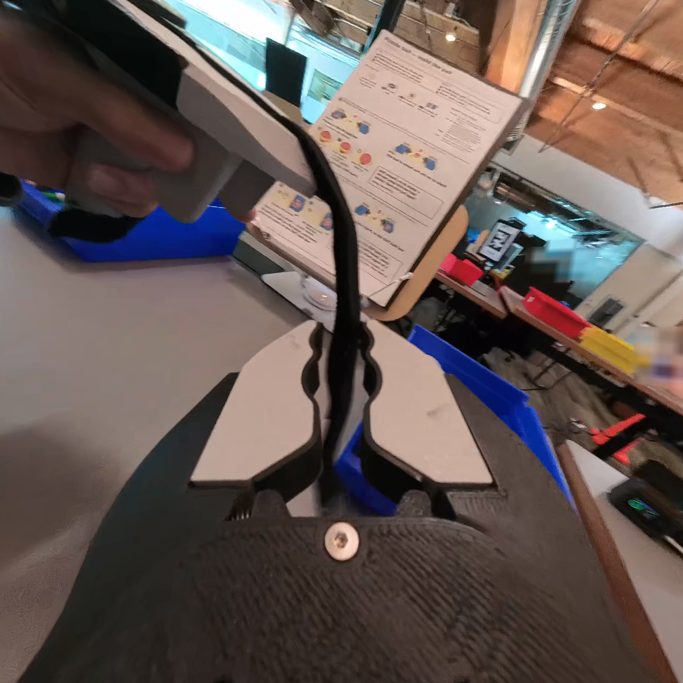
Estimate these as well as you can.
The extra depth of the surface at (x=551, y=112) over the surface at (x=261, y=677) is 4822 mm.
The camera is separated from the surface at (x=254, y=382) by 90 mm.
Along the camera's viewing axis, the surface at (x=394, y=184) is 480 mm out.
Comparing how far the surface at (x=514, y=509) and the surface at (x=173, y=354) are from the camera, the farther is the surface at (x=173, y=354).
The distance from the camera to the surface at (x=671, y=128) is 3623 mm.
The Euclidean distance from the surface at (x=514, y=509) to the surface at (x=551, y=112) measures 7121 mm.
